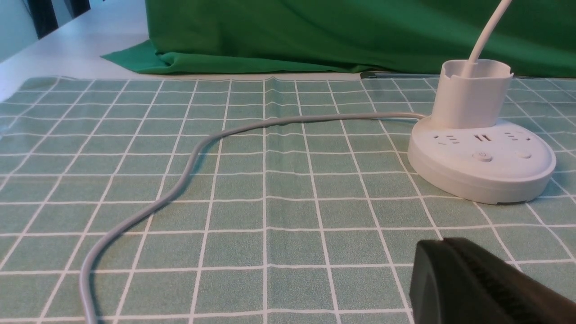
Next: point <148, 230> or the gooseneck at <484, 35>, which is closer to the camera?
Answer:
point <148, 230>
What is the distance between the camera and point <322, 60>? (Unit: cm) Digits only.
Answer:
59.7
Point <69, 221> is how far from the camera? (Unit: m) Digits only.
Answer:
0.324
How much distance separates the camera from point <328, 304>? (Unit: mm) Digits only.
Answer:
268
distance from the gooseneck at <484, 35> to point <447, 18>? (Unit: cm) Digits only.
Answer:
19.4
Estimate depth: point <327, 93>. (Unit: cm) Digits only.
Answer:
53.4
